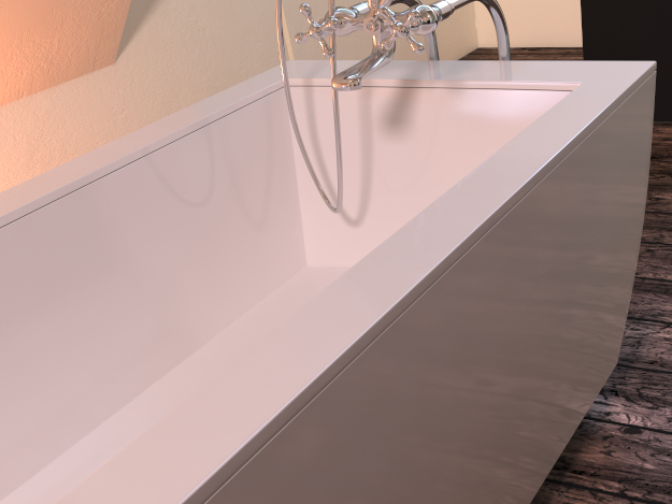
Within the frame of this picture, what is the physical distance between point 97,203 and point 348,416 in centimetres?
79

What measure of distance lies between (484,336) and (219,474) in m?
0.50

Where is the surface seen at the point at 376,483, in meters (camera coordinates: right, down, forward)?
(0.04, 0.24, 0.99)

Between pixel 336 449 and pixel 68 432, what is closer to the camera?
pixel 336 449

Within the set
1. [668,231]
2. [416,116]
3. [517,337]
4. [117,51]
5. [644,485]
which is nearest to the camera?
[517,337]

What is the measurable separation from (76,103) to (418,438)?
79.2 inches

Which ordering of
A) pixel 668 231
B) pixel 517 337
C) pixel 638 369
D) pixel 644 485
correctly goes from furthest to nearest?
pixel 668 231 → pixel 638 369 → pixel 644 485 → pixel 517 337

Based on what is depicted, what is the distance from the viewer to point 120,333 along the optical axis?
1.62 meters

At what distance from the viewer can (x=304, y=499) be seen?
2.88ft

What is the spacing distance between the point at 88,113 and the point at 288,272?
45.2 inches

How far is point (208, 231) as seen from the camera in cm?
179

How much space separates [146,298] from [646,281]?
1.28 m

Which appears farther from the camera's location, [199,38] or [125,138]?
[199,38]

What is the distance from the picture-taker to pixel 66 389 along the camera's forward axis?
1.53 meters

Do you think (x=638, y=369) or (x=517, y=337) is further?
(x=638, y=369)

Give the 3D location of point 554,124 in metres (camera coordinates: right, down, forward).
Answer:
(0.33, -0.19, 1.43)

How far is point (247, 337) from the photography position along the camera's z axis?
1753 millimetres

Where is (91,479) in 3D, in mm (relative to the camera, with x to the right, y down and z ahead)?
(-196, 184, 778)

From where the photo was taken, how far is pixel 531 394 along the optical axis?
1378mm

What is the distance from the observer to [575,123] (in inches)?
56.0

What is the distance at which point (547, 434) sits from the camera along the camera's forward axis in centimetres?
150

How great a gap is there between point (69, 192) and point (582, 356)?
87 centimetres

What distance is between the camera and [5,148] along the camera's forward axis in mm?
2606
